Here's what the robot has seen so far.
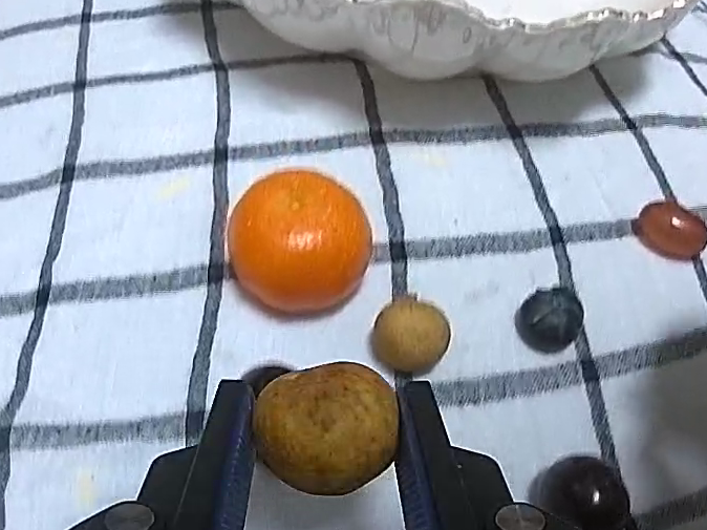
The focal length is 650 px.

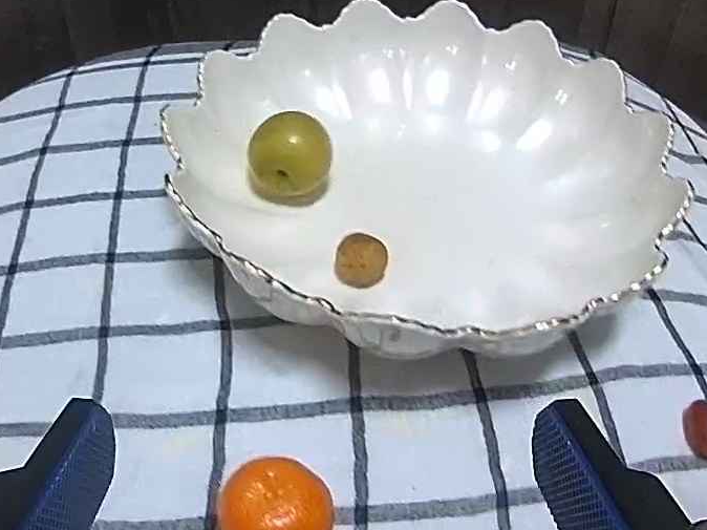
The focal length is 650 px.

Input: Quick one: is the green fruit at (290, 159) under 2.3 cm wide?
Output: No
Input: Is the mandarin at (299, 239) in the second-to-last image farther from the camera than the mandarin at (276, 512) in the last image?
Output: No
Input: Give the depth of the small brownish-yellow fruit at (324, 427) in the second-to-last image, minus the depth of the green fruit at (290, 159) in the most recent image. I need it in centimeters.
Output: -25.1 cm
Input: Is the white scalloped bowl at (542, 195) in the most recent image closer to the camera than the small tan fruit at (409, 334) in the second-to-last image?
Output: No
